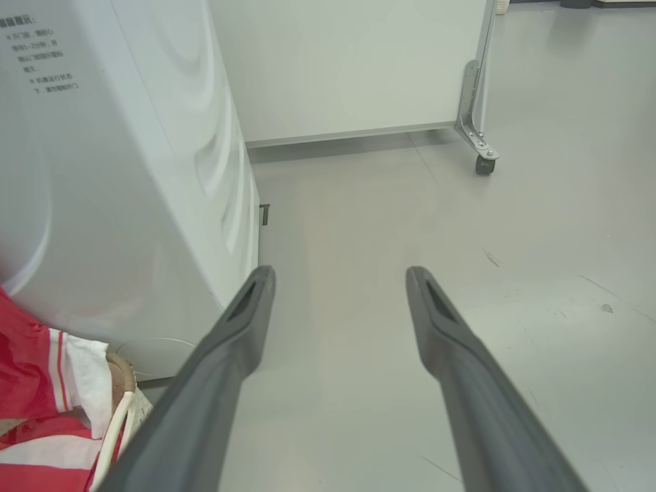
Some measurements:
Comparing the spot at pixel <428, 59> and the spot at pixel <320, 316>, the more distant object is the spot at pixel <428, 59>.
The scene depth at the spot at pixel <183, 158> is 0.35 m.
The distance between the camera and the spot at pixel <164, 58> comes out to 0.34 m.
